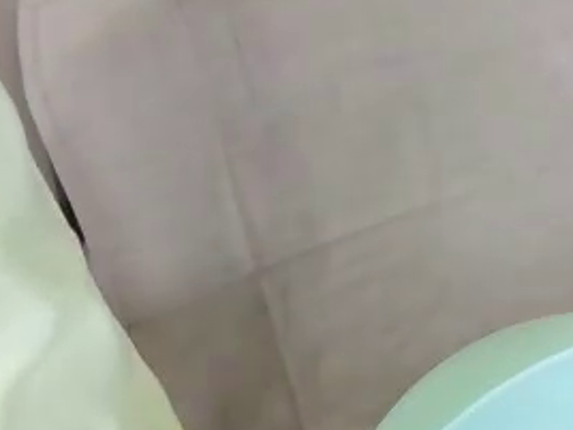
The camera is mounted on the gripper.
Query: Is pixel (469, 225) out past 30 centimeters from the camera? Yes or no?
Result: yes
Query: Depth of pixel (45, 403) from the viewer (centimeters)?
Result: 22.0 centimeters
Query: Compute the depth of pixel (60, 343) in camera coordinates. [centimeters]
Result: 22.2 centimeters
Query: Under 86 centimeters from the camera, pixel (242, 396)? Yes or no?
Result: yes
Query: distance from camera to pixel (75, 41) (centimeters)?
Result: 40.2 centimeters
